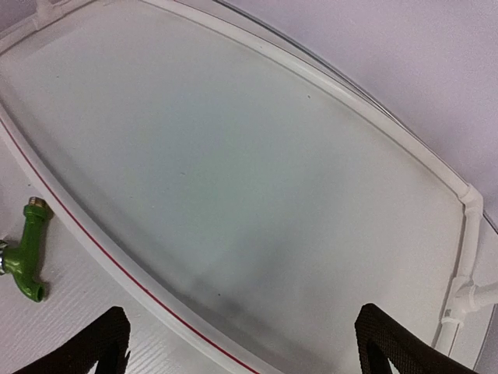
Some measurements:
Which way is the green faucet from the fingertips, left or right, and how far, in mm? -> left 227
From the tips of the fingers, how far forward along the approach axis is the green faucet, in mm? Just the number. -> 82
